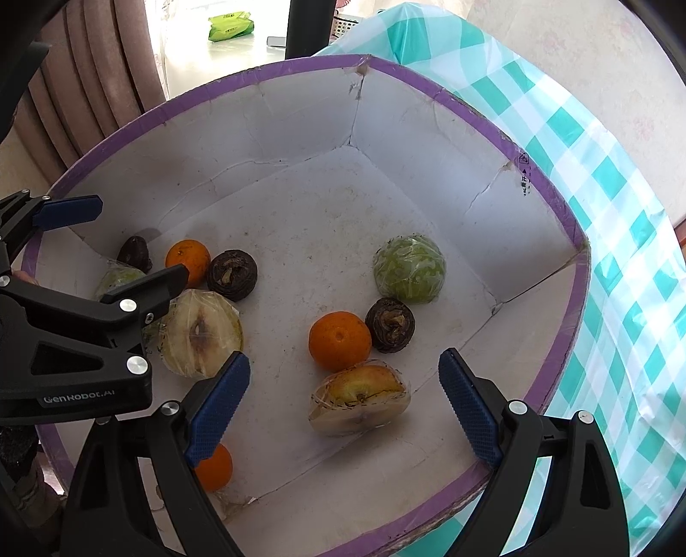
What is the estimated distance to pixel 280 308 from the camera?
19.7cm

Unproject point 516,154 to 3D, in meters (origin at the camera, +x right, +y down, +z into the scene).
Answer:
(0.126, -0.096, 0.147)

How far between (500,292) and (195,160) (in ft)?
0.958

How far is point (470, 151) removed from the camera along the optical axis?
0.177m

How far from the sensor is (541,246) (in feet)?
0.518

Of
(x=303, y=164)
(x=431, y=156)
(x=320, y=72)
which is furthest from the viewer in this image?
(x=303, y=164)

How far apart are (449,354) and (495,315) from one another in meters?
0.137

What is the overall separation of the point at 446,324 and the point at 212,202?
0.241m

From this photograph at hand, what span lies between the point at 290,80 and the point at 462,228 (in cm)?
20.0

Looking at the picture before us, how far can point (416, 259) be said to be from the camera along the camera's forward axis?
0.617ft

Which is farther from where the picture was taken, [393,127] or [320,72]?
[393,127]

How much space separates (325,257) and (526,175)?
17.5 cm

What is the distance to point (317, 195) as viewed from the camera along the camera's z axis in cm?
24.2

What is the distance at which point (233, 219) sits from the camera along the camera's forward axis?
221 mm

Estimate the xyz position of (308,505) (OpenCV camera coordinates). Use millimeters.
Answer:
(-19, 118, 103)

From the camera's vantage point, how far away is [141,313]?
8.2cm

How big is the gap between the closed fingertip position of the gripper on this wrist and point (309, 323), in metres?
0.072

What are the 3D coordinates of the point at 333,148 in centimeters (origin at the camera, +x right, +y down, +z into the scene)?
(-1.3, -15.2, 26.9)

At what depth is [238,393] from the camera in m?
0.099

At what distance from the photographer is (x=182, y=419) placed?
0.209ft

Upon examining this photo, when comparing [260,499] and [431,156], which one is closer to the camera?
[260,499]

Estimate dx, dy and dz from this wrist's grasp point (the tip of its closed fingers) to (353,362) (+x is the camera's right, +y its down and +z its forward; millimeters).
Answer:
(4, 12, 30)

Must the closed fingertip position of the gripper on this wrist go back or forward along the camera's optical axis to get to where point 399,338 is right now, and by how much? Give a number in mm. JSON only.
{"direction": "forward", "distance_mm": 50}

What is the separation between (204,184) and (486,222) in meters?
0.253

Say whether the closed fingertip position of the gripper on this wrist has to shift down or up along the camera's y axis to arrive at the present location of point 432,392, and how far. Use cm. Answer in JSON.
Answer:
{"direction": "down", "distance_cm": 3.8}

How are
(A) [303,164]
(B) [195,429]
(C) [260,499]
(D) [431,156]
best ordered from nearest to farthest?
1. (B) [195,429]
2. (C) [260,499]
3. (D) [431,156]
4. (A) [303,164]

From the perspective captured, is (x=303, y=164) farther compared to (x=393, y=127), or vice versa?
(x=303, y=164)
